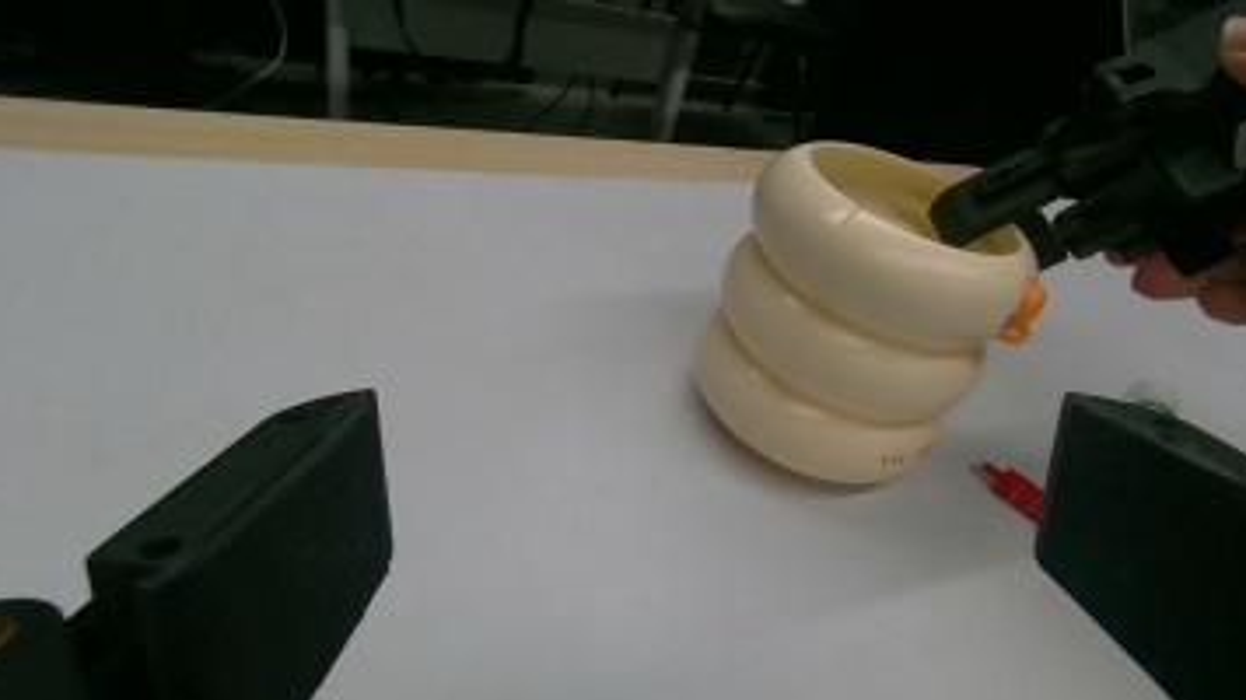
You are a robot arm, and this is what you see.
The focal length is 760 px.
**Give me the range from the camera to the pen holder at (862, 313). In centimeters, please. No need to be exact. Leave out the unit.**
24

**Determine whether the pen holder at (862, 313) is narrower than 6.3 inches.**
Yep.

